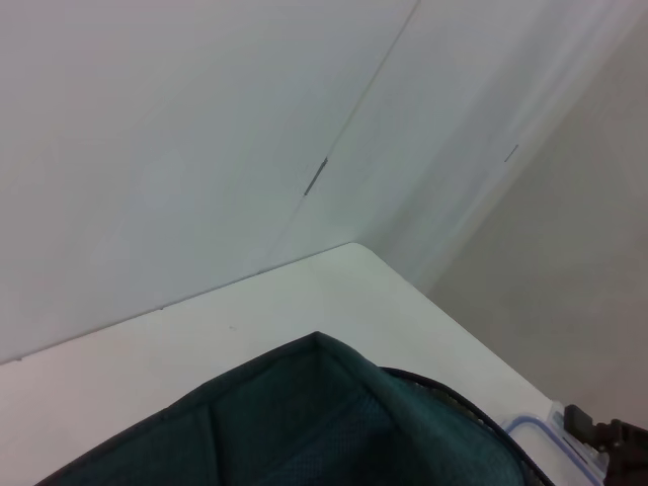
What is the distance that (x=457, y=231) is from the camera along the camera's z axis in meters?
1.45

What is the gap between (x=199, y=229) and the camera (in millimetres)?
490

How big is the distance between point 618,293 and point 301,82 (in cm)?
139.3

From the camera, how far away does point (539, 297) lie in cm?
168.9

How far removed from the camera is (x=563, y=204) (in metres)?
1.60

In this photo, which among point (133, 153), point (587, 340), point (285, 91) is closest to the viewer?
point (133, 153)

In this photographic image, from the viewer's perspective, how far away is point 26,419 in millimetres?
388

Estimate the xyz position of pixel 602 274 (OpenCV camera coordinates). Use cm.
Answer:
(72.9, 7.3, 159.2)

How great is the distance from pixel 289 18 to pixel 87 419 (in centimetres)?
29.2

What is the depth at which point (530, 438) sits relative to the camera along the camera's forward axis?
67.2cm

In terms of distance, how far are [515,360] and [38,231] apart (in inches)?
63.98

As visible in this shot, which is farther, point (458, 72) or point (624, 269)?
point (624, 269)

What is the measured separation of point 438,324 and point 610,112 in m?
1.01

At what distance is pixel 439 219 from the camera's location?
1.18 m

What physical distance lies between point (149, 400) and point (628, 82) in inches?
55.94

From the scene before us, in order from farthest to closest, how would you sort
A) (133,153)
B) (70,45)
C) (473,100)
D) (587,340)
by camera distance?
(587,340)
(473,100)
(133,153)
(70,45)

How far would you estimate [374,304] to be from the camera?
0.73m

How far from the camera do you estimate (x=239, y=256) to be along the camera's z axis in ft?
1.92

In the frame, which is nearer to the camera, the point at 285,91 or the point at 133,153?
the point at 133,153

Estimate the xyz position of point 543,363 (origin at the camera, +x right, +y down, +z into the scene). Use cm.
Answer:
(62.7, 32.8, 173.0)

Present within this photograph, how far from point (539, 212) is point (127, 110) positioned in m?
1.47

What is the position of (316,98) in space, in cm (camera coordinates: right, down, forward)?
(-0.1, -11.7, 48.7)

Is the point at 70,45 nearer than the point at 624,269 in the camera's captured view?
Yes
